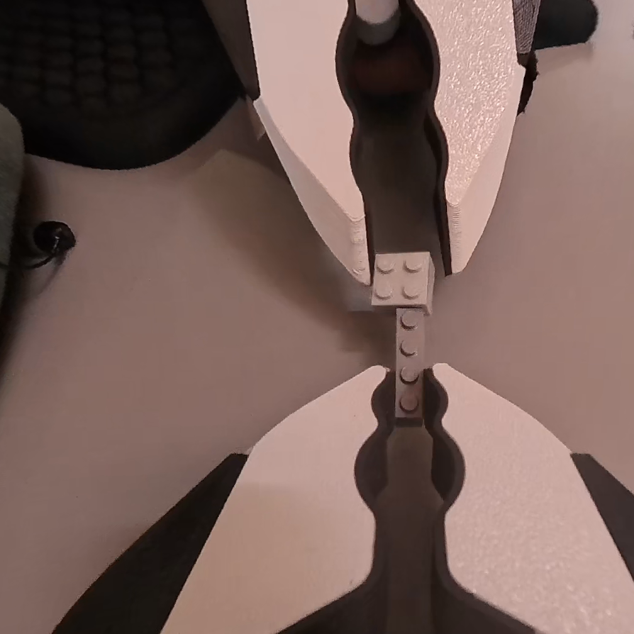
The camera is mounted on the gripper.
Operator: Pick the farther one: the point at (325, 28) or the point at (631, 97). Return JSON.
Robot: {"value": "point at (631, 97)"}
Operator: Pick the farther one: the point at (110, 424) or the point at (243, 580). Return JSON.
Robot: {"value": "point at (110, 424)"}
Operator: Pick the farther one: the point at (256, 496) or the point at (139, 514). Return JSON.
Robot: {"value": "point at (139, 514)"}
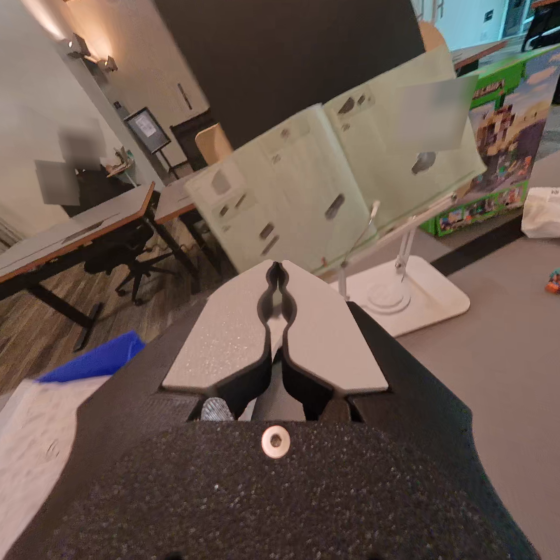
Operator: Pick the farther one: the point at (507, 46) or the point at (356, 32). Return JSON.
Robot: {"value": "point at (507, 46)"}
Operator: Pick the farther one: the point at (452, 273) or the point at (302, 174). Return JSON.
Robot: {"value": "point at (452, 273)"}
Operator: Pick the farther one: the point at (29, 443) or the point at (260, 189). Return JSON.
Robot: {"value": "point at (29, 443)"}
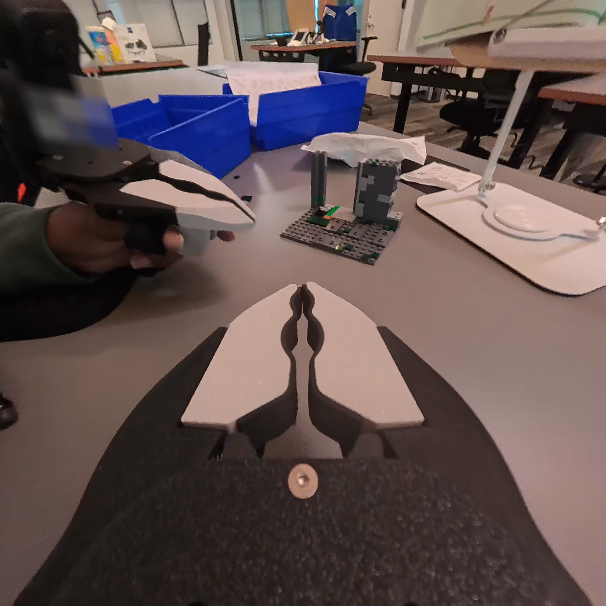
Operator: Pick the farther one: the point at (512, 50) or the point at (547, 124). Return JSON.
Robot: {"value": "point at (547, 124)"}
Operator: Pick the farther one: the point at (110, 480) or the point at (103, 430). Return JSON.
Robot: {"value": "point at (103, 430)"}
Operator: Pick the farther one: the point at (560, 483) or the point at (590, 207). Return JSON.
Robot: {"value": "point at (590, 207)"}
